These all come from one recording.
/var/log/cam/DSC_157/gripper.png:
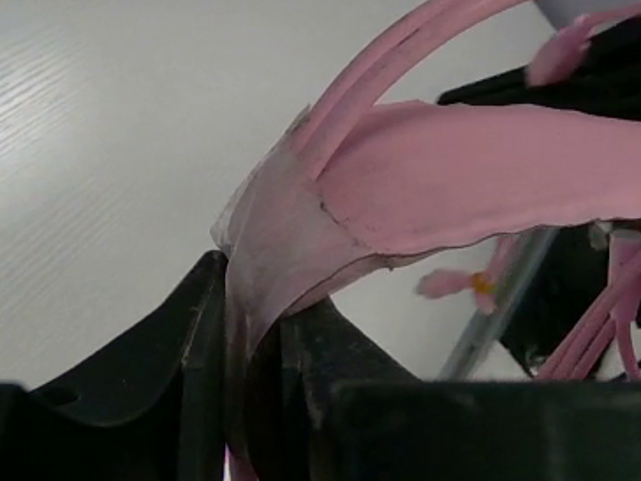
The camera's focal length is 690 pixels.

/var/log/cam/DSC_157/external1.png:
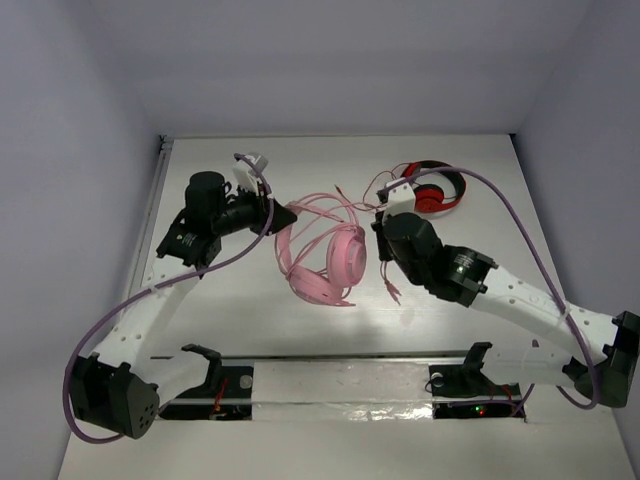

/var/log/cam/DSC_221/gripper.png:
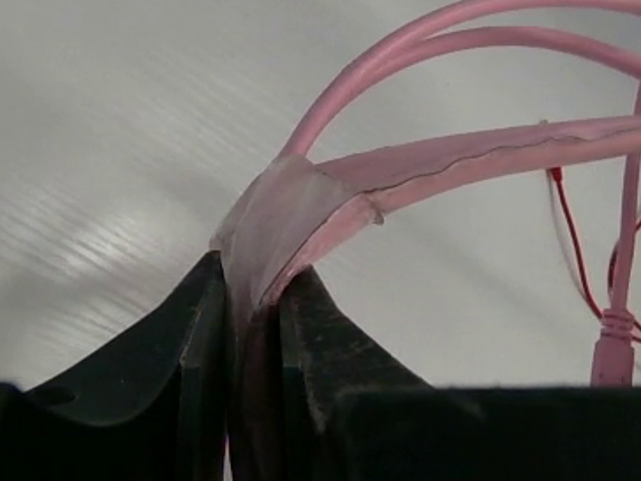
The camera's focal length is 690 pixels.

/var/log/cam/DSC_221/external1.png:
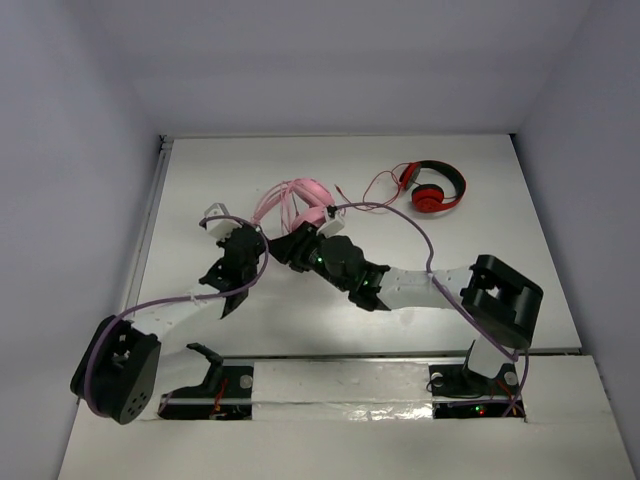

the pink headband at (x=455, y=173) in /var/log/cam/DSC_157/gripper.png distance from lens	123 millimetres.
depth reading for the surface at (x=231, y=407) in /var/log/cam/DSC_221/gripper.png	115 millimetres.
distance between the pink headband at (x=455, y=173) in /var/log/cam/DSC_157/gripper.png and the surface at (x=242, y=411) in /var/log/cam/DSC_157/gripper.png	55 millimetres.
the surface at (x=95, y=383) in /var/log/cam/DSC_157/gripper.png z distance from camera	78 millimetres.
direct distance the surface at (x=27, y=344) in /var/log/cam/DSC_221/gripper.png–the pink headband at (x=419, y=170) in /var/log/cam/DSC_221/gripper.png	155 millimetres.
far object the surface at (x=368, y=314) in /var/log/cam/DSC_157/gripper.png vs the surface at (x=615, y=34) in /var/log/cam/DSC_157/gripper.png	The surface at (x=368, y=314) in /var/log/cam/DSC_157/gripper.png.
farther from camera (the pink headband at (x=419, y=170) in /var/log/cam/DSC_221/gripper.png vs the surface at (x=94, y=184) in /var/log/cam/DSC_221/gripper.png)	The surface at (x=94, y=184) in /var/log/cam/DSC_221/gripper.png.
